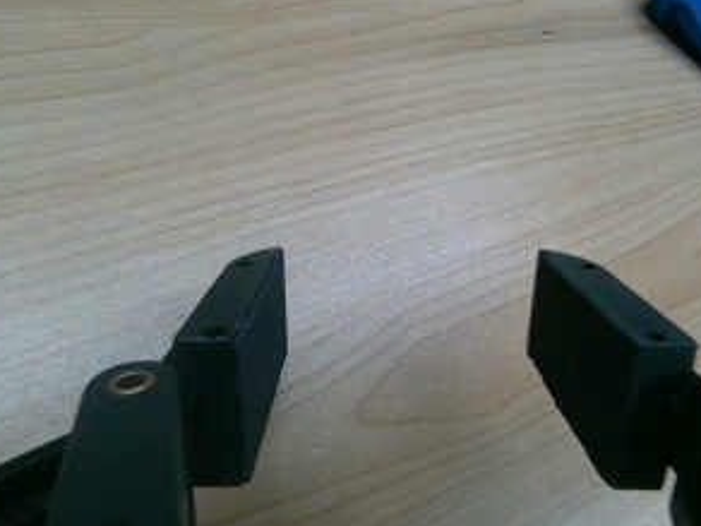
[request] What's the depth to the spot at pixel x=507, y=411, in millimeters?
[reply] 125 millimeters.
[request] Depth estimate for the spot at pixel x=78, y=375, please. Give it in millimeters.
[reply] 108 millimeters.
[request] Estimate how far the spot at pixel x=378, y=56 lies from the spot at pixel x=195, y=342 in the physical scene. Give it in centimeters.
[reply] 14.2 centimeters.
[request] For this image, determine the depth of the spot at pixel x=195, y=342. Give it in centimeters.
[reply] 6.9 centimeters.
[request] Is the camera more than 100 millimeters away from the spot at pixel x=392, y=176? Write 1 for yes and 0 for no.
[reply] 1
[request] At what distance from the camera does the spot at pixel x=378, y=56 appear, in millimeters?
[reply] 180 millimeters.
